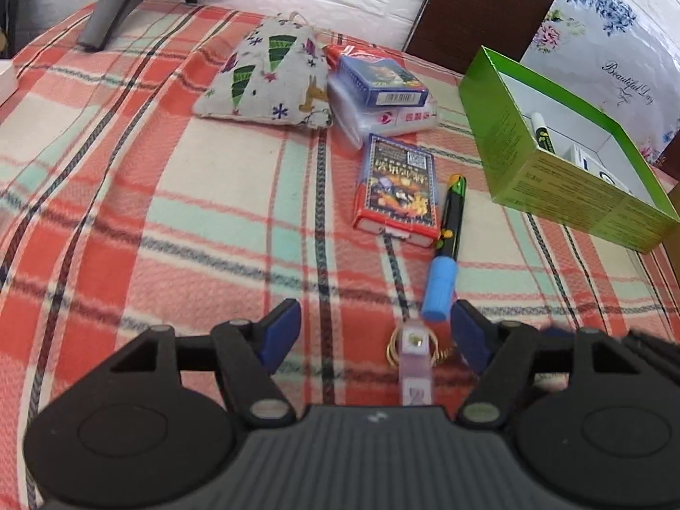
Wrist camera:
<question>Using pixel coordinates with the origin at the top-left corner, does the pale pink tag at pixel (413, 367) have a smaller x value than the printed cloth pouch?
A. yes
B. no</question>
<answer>B</answer>
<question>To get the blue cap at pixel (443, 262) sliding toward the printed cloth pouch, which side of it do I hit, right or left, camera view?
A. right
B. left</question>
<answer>A</answer>
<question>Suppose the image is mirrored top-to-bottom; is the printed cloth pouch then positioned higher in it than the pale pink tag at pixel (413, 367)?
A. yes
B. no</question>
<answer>B</answer>
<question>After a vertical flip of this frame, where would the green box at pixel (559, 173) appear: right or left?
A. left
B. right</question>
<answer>B</answer>
